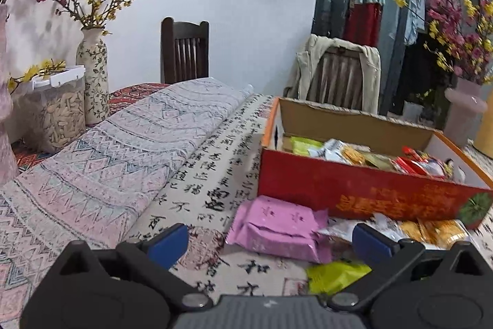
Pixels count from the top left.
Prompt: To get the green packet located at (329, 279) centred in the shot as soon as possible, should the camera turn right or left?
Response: Right.

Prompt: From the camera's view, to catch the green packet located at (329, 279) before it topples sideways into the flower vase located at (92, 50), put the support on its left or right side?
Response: Left.

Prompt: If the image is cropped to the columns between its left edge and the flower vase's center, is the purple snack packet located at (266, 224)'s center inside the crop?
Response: No.

